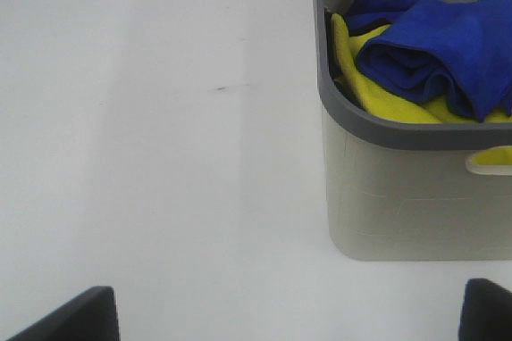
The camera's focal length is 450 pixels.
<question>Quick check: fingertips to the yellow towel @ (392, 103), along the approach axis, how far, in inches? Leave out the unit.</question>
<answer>11.7</answer>
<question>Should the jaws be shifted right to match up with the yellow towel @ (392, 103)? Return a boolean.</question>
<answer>true</answer>
